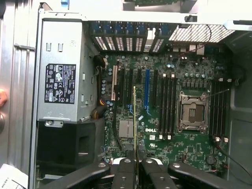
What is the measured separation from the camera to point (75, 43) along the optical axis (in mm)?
251

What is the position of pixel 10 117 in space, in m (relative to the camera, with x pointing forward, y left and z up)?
(0.423, 0.319, -0.058)

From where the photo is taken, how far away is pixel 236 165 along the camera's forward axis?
355 mm

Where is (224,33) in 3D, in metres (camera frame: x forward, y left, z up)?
(0.299, -0.193, 0.124)

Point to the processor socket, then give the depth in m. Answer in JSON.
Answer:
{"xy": [193, 112], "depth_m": 0.384}

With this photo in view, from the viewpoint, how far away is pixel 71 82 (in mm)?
251

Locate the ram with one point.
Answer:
[134, 117]

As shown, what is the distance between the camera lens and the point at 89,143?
0.890 feet

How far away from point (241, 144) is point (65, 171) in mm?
366

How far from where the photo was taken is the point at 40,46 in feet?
0.821

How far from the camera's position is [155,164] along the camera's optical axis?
106mm

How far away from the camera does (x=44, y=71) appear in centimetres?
25.2

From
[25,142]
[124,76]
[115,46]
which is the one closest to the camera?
[115,46]

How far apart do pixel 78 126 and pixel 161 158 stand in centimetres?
24.0

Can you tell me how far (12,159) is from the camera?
0.423 meters

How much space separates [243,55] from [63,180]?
422 millimetres

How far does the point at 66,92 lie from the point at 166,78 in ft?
0.788

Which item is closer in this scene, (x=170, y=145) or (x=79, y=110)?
(x=79, y=110)
